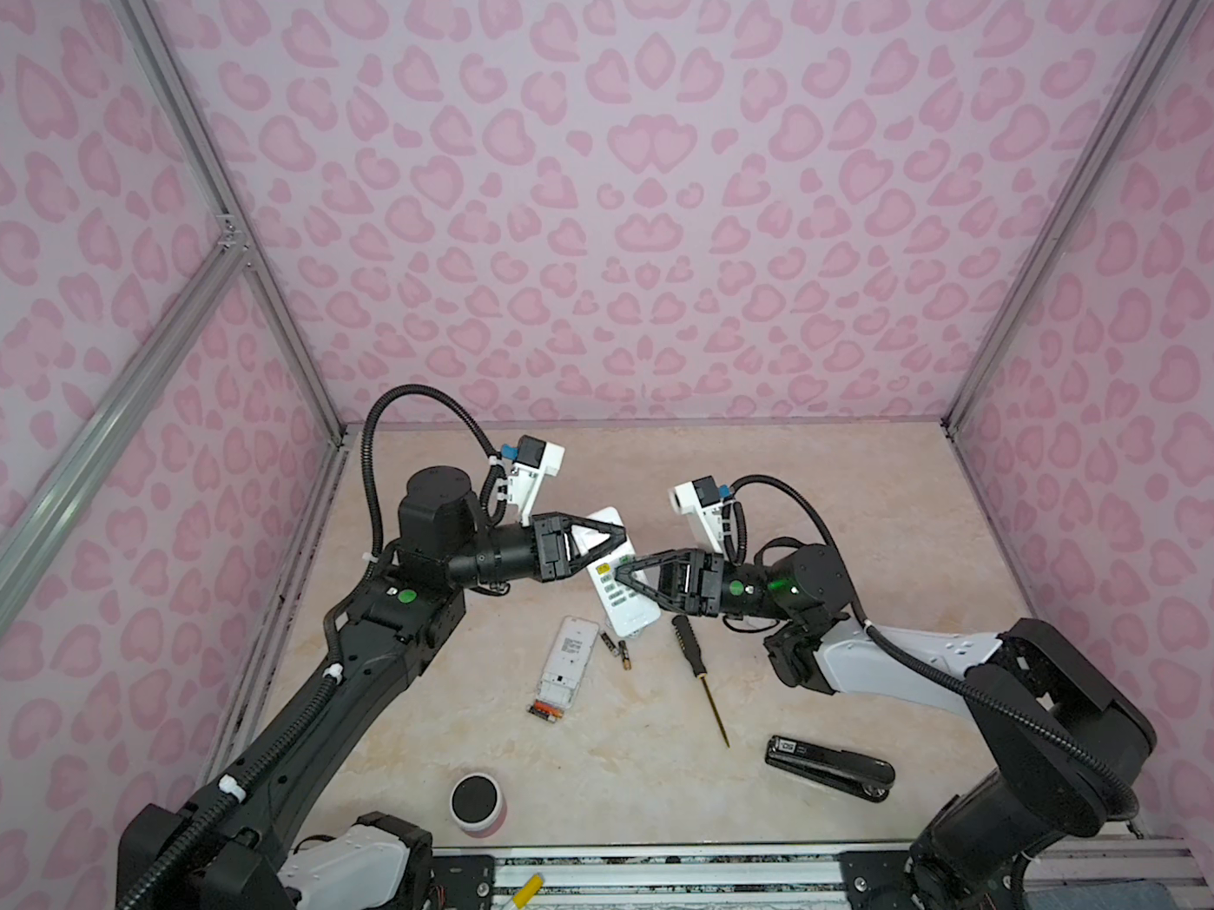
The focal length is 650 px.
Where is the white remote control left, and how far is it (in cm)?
(572, 648), 92.3 cm
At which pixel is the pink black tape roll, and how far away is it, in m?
(477, 803), 0.766 m
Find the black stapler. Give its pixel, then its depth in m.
(868, 778), 0.794 m
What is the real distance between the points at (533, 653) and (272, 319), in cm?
67.1
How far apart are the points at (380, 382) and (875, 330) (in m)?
0.88
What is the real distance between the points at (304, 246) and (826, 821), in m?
1.08
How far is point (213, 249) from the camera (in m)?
0.90
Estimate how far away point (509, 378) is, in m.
1.18
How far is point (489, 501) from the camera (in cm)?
62.8
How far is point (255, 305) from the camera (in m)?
1.01
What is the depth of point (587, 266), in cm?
101.7
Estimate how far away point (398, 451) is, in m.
1.20
